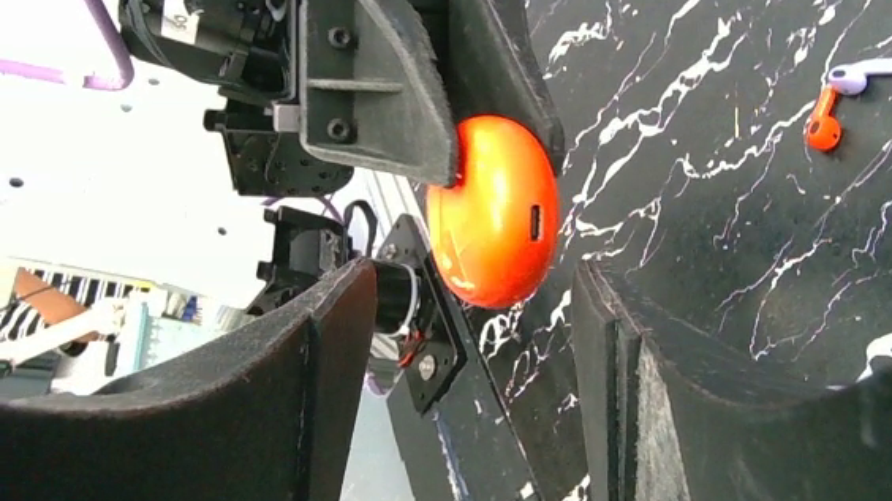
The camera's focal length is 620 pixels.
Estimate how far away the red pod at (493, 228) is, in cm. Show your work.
True size: about 4.7 cm
Endpoints: (493, 116), (493, 307)
Apparent size = 307 - 116 = 191 px
Depth = focal length * true size / apparent size = 620 * 4.7 / 191 = 15.3 cm
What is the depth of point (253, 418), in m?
0.07
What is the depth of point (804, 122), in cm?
29.7
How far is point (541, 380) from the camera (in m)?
0.40
